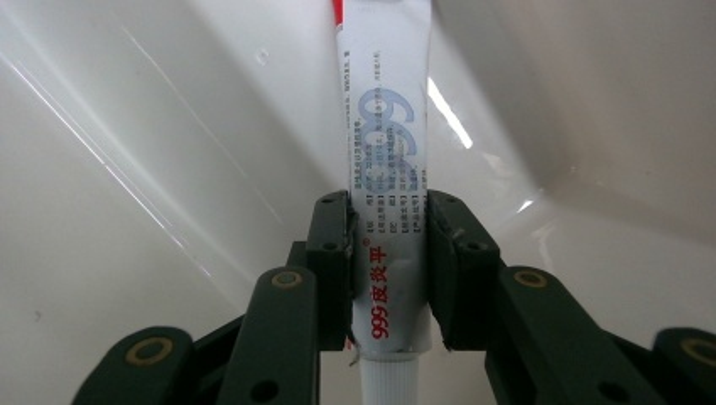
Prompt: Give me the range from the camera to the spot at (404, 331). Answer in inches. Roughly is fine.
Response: 4 inches

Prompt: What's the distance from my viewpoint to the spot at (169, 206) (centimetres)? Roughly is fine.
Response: 15 centimetres

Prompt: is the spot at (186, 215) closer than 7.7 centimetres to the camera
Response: No

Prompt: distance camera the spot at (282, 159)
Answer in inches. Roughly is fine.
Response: 6 inches

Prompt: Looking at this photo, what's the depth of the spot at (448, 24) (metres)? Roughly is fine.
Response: 0.13 metres

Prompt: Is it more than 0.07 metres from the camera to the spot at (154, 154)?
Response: Yes

